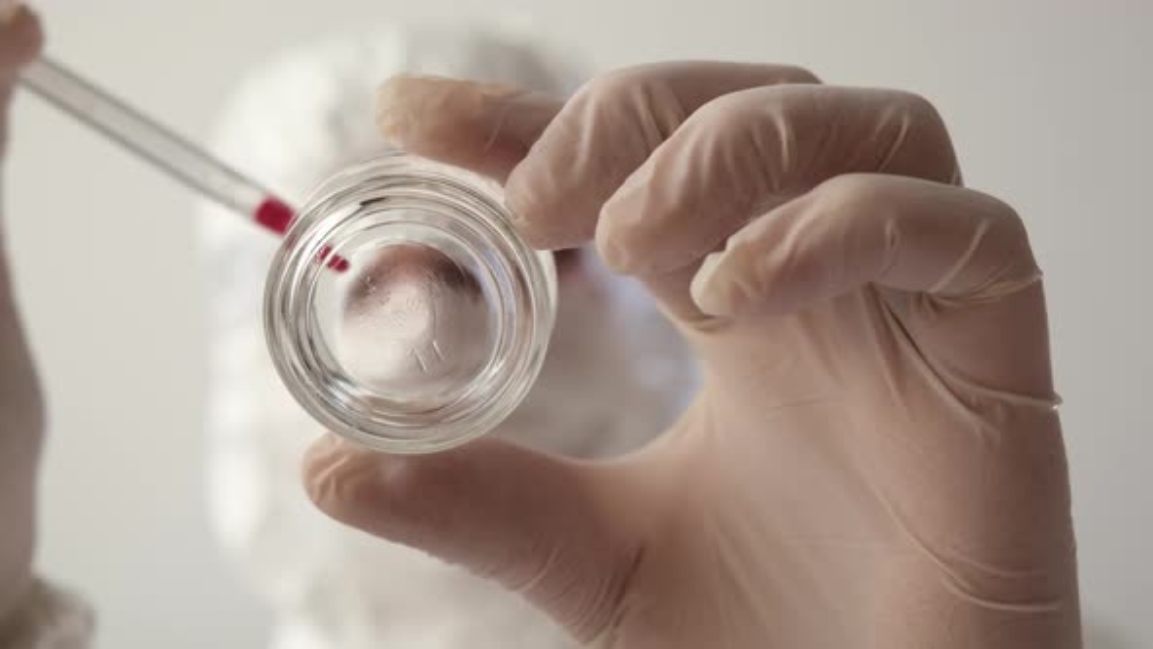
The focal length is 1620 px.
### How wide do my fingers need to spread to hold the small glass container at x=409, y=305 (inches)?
1.6 inches

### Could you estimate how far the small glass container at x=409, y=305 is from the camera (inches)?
8.5 inches

